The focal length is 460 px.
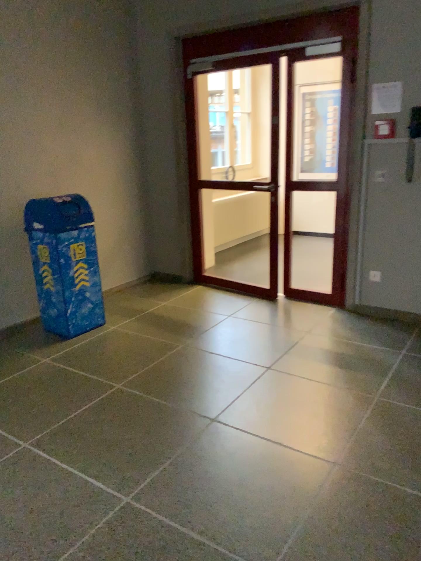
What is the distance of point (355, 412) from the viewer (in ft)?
8.38

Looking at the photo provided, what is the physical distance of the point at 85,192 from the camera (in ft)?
14.1

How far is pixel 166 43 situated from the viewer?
14.6ft

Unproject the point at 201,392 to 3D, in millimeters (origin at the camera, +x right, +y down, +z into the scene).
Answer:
(-48, 719, 2824)

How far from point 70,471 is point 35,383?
97 cm

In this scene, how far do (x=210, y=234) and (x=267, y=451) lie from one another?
301cm

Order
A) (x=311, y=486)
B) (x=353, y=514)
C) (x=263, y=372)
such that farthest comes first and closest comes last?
(x=263, y=372), (x=311, y=486), (x=353, y=514)

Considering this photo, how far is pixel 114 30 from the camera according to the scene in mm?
4320

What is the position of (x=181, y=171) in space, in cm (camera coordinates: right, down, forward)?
(-28, -105, 471)

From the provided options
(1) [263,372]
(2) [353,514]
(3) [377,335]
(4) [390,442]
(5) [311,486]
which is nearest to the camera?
(2) [353,514]

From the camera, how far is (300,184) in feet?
13.5

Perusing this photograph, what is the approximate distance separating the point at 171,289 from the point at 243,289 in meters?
0.75

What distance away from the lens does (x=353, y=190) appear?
378 centimetres

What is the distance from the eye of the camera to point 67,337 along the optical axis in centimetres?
367

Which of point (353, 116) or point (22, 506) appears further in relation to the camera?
point (353, 116)

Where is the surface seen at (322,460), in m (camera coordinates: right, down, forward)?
(0.53, 0.88, 2.19)

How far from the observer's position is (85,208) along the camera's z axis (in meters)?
3.67

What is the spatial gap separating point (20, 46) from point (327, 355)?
3.26 meters

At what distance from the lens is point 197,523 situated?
1851 millimetres

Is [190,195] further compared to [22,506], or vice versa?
[190,195]

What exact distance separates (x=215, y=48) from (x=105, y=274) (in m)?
2.35

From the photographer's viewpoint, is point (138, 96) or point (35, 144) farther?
point (138, 96)

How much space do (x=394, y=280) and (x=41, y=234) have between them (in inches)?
110
